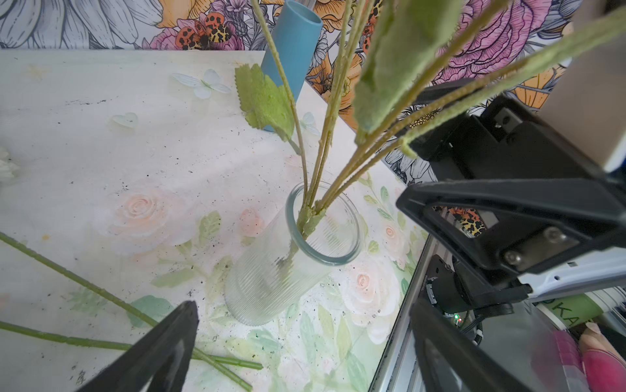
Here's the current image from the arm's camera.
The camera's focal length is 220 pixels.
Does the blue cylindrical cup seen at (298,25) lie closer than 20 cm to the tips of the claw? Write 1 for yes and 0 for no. 0
